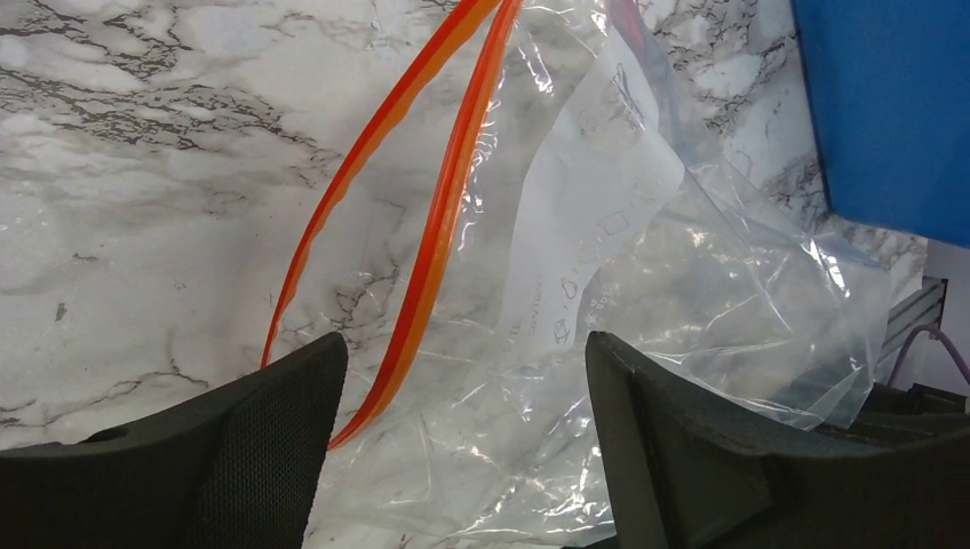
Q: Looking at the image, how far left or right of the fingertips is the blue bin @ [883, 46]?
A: Right: 0.269 metres.
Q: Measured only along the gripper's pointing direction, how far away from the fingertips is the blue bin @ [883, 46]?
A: 0.242 metres.
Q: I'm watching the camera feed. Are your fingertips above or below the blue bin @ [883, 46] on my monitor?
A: Below.
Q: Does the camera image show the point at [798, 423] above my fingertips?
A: No.
